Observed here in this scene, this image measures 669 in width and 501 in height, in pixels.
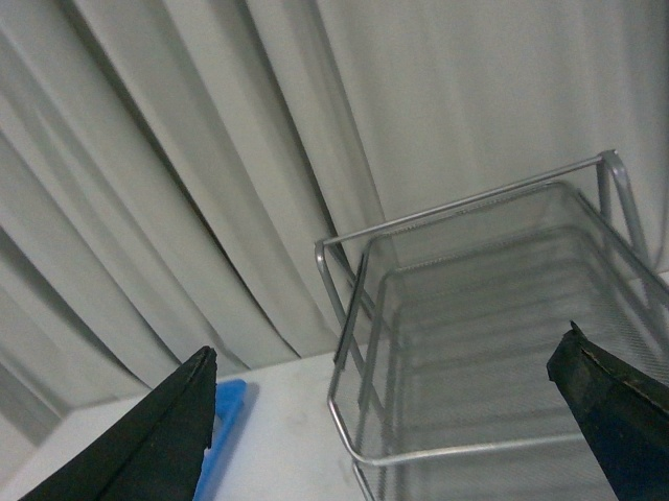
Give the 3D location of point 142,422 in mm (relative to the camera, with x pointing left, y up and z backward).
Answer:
(34, -29, -73)

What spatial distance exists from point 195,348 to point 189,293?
124 mm

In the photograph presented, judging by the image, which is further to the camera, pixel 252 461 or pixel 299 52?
pixel 252 461

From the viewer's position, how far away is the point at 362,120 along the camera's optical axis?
487 millimetres

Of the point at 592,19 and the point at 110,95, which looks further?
the point at 110,95

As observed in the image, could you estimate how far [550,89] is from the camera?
443 mm

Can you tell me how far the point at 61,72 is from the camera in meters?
0.494

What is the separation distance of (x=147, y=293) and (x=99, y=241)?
10.9 cm

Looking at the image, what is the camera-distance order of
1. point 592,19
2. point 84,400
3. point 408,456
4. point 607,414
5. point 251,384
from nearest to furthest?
point 607,414 → point 408,456 → point 592,19 → point 251,384 → point 84,400

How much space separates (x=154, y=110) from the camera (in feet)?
1.656

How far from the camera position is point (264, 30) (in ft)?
1.455

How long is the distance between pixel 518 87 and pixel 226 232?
1.318 feet

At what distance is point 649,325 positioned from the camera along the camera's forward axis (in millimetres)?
330

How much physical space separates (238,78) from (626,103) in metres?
0.422

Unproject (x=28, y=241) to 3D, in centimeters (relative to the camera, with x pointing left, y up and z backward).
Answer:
(46.6, 2.1, -62.7)

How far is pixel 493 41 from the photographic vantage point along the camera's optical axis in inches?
16.89

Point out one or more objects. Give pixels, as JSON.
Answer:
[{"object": "rack", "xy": [491, 346]}]

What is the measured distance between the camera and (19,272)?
677 mm
